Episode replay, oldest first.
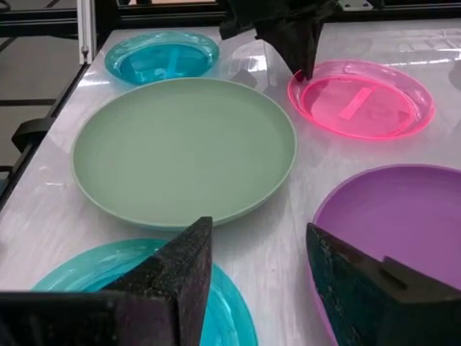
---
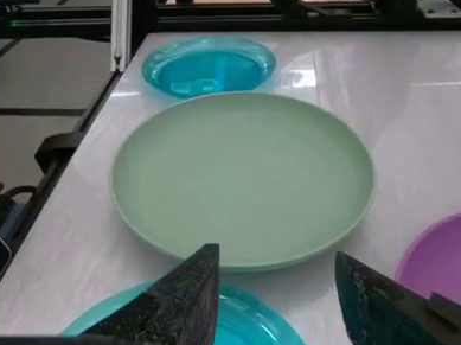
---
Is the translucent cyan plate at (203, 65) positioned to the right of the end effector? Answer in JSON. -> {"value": false}
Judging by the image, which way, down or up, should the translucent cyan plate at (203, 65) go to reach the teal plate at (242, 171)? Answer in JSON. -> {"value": "down"}
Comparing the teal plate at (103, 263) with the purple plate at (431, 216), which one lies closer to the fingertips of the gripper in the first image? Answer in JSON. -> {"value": "teal plate"}
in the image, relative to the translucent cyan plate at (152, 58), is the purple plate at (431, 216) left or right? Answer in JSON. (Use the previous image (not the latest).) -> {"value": "right"}
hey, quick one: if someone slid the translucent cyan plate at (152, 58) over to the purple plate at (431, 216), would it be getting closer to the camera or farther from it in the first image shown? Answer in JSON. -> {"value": "closer"}
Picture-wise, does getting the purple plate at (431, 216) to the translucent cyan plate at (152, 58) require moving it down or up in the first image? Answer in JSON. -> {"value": "up"}
